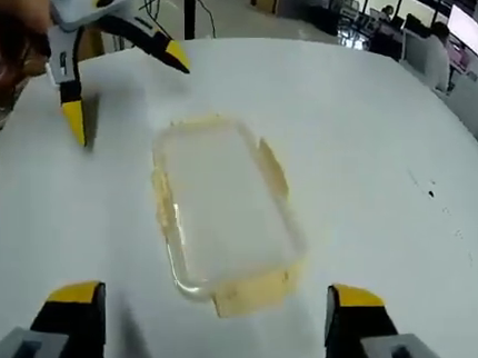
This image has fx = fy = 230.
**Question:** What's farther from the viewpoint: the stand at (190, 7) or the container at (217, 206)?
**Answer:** The stand

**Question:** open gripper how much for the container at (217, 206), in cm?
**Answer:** 11.6 cm

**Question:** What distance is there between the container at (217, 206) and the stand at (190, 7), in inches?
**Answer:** 27.6 in

